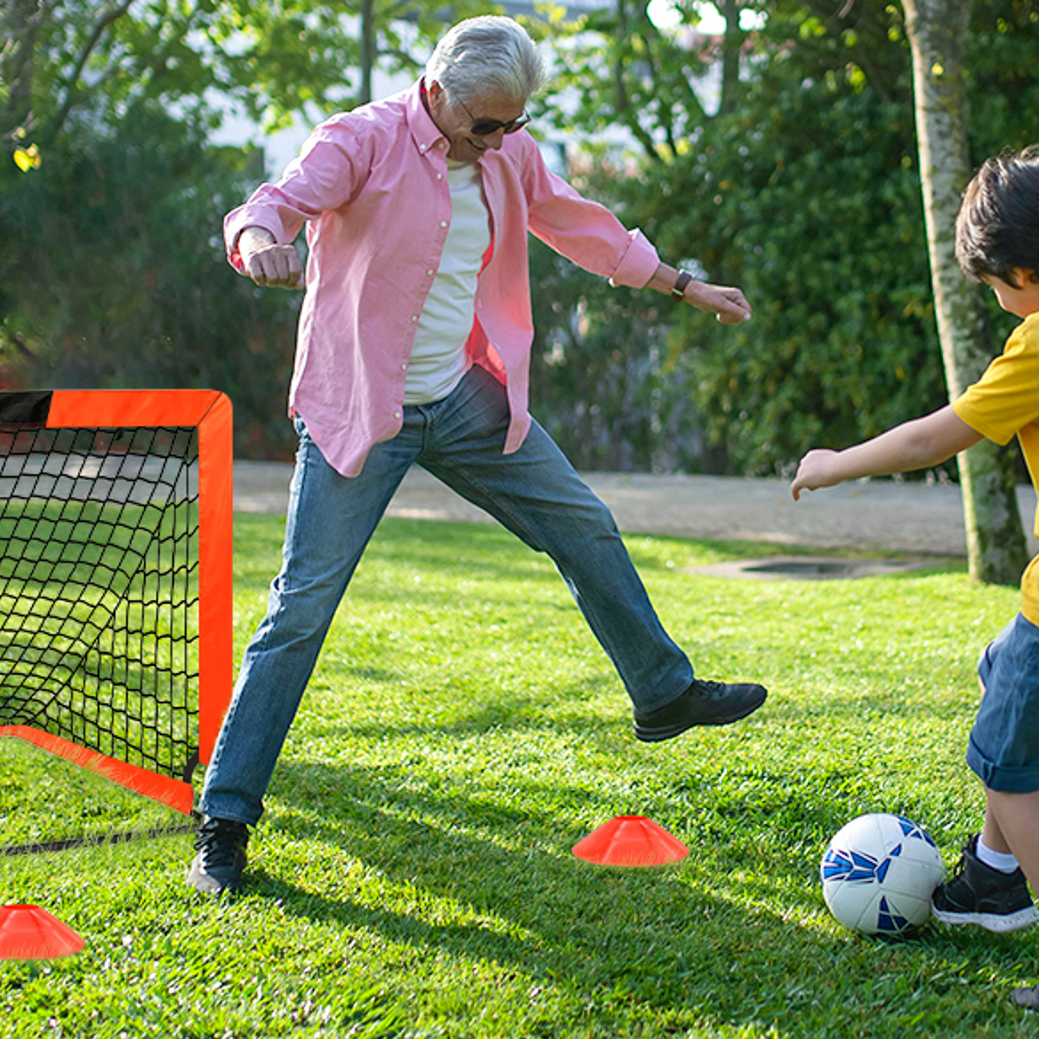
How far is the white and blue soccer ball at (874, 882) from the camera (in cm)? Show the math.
Edge pixels: (820, 874), (944, 874)
True size across the line of sight ≈ 23.4 cm
Apparent size = 944 - 820 = 124 px
Focal length ≈ 1600 px
Distance from the camera = focal length × true size / apparent size = 1600 × 23.4 / 124 = 301.9 cm
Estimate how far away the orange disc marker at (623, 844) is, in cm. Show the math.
Edge pixels: (572, 849), (688, 850)
True size across the line of sight ≈ 25.4 cm
Apparent size = √((688 - 572)² + (850 - 849)²) = 116 px
Distance from the camera = focal length × true size / apparent size = 1600 × 25.4 / 116 = 350.3 cm
